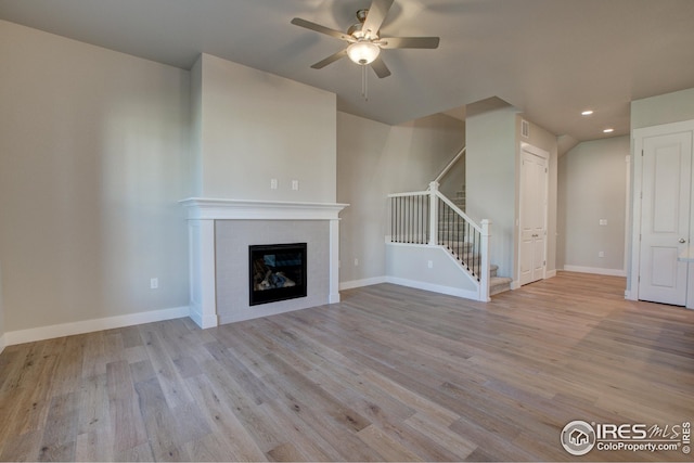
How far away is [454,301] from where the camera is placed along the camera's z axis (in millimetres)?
4402

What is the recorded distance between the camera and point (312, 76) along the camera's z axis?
3.80m

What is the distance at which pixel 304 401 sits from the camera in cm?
199

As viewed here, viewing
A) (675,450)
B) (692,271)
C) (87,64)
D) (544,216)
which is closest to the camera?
(675,450)

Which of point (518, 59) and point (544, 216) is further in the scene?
point (544, 216)

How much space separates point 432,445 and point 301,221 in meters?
2.95

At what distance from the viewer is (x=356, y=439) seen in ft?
5.41

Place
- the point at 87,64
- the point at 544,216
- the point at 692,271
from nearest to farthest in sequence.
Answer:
the point at 87,64 < the point at 692,271 < the point at 544,216

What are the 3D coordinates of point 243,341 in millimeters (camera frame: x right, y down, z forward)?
(-972, 1028, 2984)

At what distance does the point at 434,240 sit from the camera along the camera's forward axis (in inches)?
199

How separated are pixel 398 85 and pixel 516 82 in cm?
143

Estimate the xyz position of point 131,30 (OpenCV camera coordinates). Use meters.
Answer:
(-1.97, -1.84, 2.91)

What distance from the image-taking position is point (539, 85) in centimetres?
394

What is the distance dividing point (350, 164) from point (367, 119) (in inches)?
33.8

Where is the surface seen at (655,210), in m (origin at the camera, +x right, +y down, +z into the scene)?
(4.22, -0.28, 4.35)

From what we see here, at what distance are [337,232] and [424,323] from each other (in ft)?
5.49

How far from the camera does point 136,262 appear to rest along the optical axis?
343 cm

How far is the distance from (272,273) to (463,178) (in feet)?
17.2

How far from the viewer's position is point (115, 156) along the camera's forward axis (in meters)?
3.30

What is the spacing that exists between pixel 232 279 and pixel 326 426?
220 cm

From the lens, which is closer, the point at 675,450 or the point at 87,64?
the point at 675,450

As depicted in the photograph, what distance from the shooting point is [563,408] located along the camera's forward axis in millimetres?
1933

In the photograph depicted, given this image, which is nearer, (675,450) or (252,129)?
(675,450)
